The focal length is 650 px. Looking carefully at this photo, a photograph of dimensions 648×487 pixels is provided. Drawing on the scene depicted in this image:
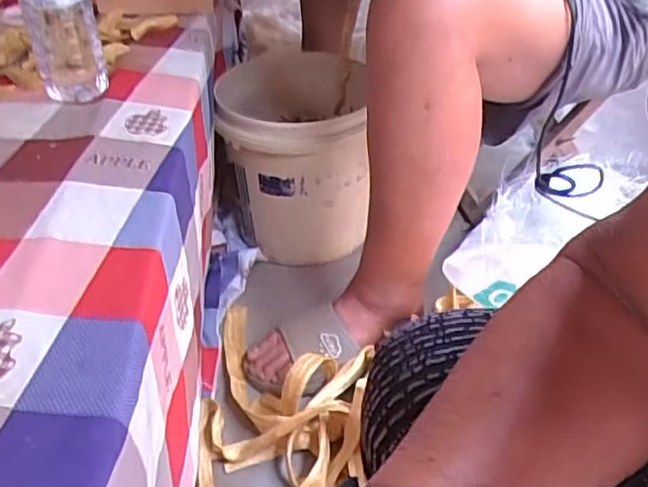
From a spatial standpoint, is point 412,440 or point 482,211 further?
point 482,211

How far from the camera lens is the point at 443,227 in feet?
2.714

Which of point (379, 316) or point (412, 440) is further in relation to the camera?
point (379, 316)

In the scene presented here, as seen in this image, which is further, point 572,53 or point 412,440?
point 572,53

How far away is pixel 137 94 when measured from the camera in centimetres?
69.4

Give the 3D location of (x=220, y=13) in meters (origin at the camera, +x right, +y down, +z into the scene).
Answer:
(-0.148, -0.329, 0.933)

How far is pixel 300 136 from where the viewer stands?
88.6cm

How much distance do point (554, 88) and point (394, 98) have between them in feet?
0.870

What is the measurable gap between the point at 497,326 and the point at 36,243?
0.365 meters

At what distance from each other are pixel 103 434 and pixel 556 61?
2.221 ft

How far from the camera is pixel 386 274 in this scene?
32.34 inches

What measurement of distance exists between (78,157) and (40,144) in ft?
0.181

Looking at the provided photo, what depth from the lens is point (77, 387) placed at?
0.391 m

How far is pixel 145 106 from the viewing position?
2.188 feet

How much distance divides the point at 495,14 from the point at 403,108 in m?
0.139

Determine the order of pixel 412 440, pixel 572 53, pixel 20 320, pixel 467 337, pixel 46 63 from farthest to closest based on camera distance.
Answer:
pixel 572 53
pixel 46 63
pixel 20 320
pixel 467 337
pixel 412 440

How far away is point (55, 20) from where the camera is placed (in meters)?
0.635

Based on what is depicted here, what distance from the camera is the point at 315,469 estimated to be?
28.65 inches

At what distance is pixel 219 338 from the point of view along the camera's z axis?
3.034ft

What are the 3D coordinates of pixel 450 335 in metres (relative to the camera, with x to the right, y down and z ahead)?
(0.068, 0.049, 0.351)

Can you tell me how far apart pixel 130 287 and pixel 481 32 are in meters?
0.431

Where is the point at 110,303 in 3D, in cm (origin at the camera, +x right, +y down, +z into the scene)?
(-15.6, 4.4, 47.5)

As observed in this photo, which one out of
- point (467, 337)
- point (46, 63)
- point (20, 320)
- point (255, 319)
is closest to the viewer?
point (467, 337)
